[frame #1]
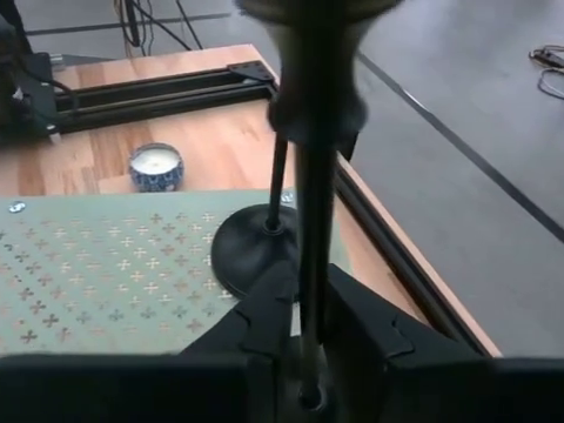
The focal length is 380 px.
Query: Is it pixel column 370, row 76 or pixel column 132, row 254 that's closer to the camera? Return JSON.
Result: {"answer": "pixel column 132, row 254"}
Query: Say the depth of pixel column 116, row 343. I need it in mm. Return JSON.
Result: {"answer_mm": 182}
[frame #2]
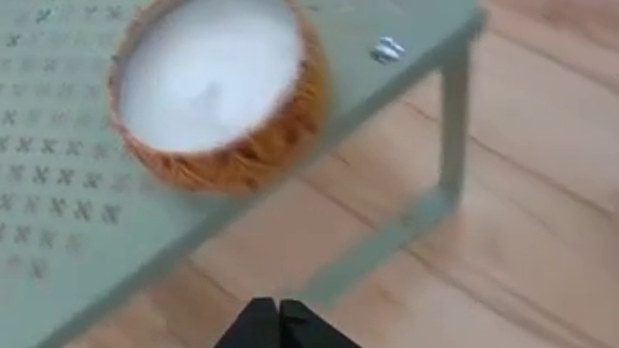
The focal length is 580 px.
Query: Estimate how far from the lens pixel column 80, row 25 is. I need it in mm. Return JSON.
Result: {"answer_mm": 217}
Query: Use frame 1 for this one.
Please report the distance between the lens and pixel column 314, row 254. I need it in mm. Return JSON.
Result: {"answer_mm": 77}
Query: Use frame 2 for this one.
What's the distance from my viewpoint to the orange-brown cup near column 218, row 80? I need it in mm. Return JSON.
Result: {"answer_mm": 165}
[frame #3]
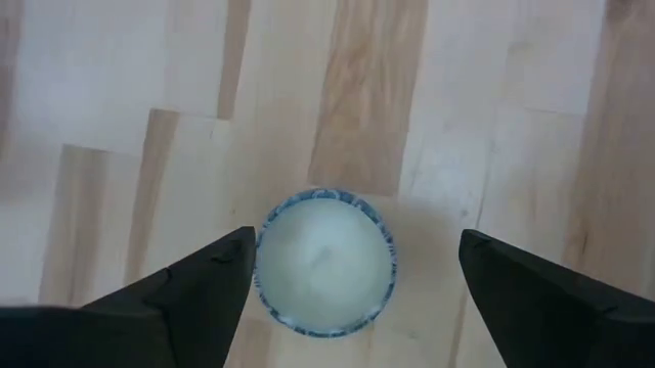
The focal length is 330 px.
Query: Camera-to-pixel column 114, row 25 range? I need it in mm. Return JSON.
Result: {"answer_mm": 175}
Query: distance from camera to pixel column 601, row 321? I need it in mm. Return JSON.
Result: {"answer_mm": 57}
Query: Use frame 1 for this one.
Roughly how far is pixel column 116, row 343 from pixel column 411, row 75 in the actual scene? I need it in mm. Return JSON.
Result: {"answer_mm": 2806}
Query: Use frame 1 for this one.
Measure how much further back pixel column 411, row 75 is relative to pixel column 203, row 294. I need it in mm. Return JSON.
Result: {"answer_mm": 2419}
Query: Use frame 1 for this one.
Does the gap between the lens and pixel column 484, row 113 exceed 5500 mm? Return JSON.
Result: {"answer": false}
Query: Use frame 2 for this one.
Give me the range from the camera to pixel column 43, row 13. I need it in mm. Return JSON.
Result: {"answer_mm": 225}
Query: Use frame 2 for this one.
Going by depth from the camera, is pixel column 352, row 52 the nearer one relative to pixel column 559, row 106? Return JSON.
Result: {"answer": true}
